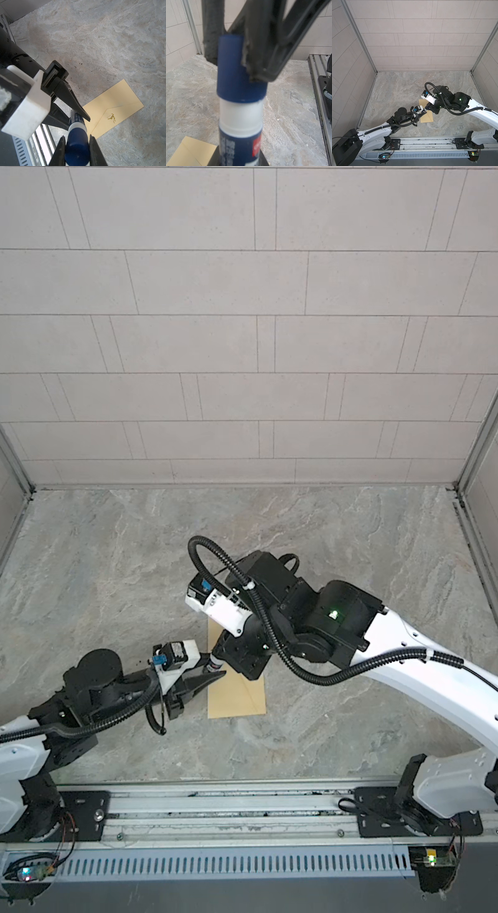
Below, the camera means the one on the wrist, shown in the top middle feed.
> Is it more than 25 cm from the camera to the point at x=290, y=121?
yes
